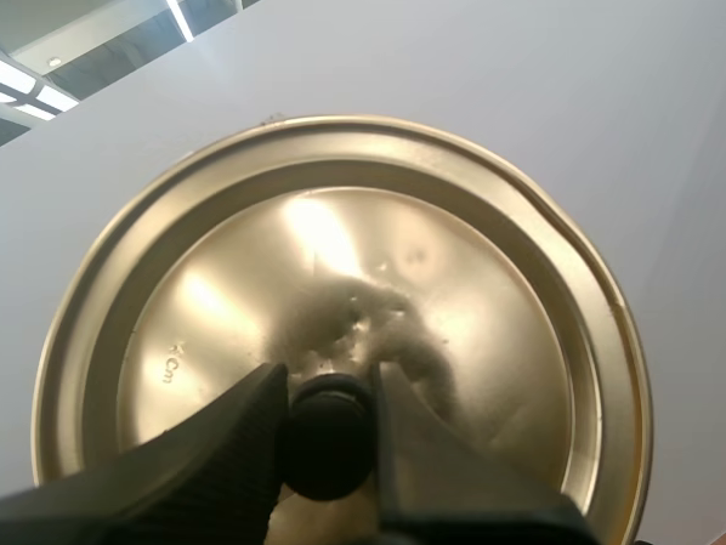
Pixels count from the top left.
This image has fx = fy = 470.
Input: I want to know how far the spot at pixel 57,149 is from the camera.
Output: 36.1 cm.
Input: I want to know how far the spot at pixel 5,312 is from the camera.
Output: 37.1 cm.
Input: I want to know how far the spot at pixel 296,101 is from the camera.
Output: 39.5 cm.
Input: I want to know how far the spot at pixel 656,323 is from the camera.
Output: 51.7 cm.
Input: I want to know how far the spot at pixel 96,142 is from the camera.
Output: 36.5 cm.
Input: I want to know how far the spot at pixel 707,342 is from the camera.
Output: 53.5 cm.
